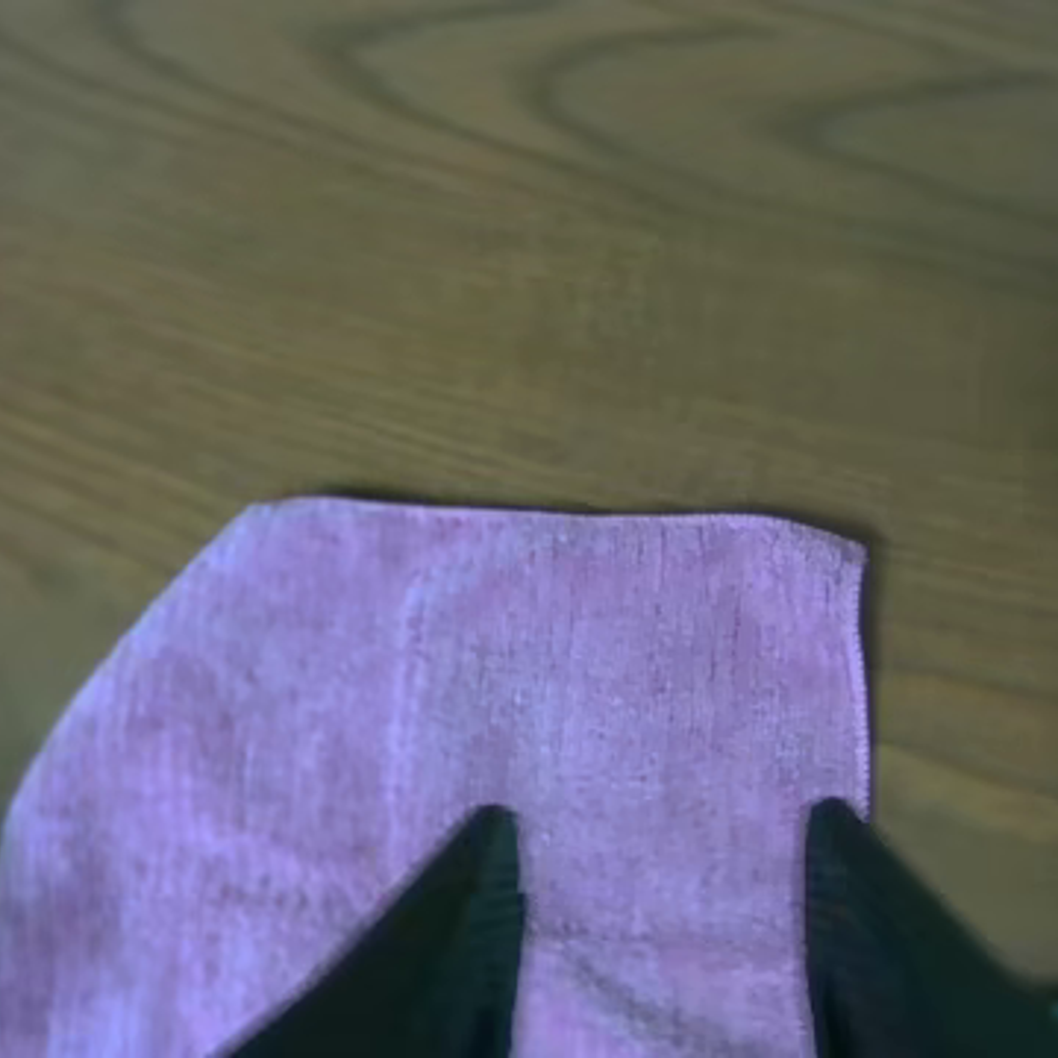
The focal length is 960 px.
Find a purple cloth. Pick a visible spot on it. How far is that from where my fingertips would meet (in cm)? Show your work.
Where the fingertips would meet: pixel (647, 874), depth: about 9.5 cm
Purple cloth: pixel (395, 665), depth: about 33.7 cm
Forward = object depth - fingertip depth = 33.7 - 9.5 = 24.2 cm
Right of the fingertips: about -9.0 cm
Down from the fingertips: about 1.5 cm
Total distance = sqrt(forward^2 + right^2 + down^2) = sqrt(24.2^2 + (-9.0)^2 + 1.5^2) = 25.9 cm
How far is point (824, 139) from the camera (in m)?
0.373
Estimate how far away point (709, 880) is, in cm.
31.1
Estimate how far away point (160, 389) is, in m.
0.373
